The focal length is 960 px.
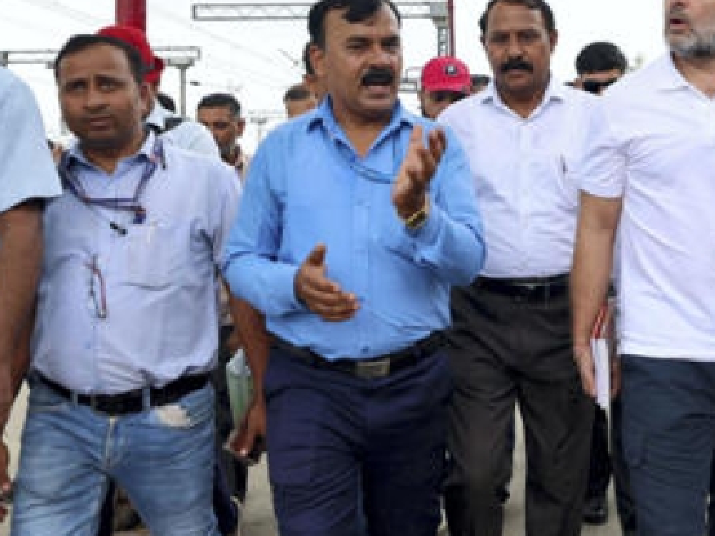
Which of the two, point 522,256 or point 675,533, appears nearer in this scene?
point 675,533

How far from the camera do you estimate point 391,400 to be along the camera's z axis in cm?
261

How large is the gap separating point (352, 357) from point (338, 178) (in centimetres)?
51

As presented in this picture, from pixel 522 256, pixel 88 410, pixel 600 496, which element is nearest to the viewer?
pixel 88 410

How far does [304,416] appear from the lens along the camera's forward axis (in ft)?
8.38

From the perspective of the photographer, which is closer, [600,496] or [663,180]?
[663,180]

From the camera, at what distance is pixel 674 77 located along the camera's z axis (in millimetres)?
2601

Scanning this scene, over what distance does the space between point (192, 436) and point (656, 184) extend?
154 cm

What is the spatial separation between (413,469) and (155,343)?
827 mm

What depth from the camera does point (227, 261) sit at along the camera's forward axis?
2.71 meters

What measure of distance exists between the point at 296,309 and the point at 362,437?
1.26ft

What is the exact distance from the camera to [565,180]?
11.2 ft

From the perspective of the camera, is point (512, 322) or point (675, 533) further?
point (512, 322)

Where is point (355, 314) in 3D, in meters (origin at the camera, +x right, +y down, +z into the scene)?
(0.00, 0.12, 2.56)

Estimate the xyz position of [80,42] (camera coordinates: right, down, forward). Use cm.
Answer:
(-82, -68, 299)

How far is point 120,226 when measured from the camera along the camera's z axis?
2.91m

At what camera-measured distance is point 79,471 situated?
2807mm

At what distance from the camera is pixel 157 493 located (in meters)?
2.94

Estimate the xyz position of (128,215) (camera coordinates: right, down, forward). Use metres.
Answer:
(-0.66, -0.16, 2.93)

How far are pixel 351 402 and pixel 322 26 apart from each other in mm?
1119

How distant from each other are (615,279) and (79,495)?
5.49 ft

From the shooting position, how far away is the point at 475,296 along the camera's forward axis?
3.38 metres

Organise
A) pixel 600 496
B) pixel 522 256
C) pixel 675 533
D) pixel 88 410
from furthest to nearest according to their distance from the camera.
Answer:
pixel 600 496, pixel 522 256, pixel 88 410, pixel 675 533
